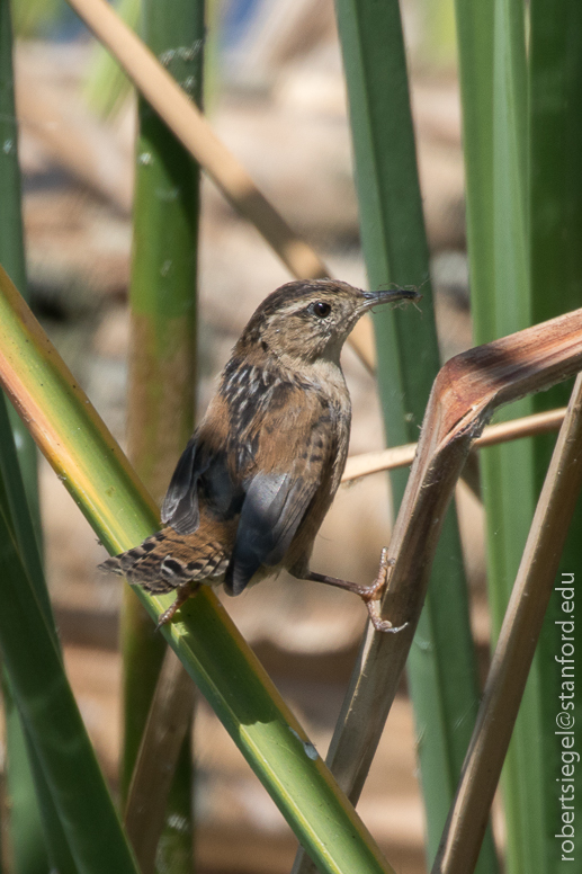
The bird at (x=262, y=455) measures 5 cm across.
